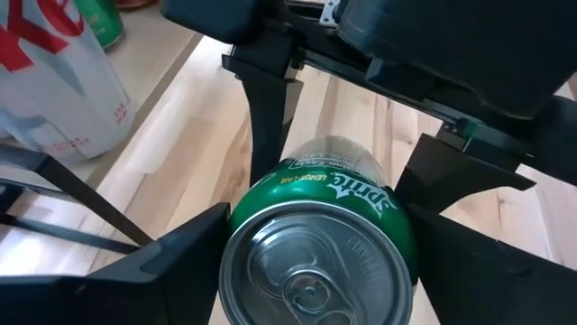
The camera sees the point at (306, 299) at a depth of 0.077 m.
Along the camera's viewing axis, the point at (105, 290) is 0.043 m out.
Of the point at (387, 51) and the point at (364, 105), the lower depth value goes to the point at (387, 51).
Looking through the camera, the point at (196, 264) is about 0.074 m away.
